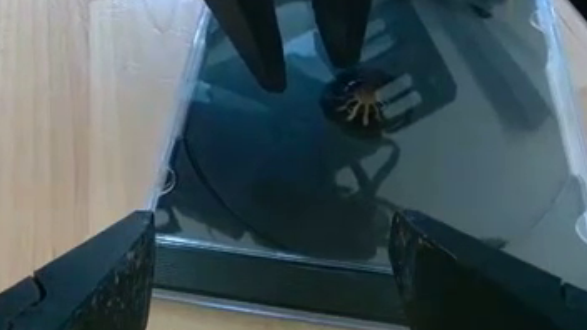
1. Give the pixel coordinates of the dark case.
[454, 169]
2. What is the depth value of the spot at pixel [462, 199] in cm? Leave out the unit.
17.2
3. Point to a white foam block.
White foam block not found
